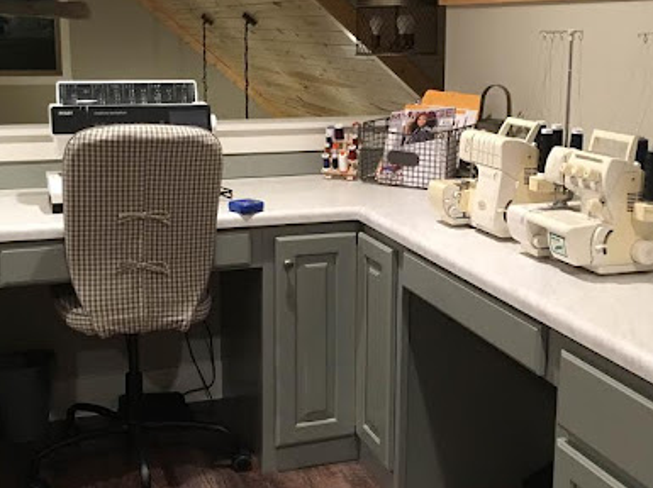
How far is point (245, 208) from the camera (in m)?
2.68
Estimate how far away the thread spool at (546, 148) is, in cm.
235.4
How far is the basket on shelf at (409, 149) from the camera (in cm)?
309.0
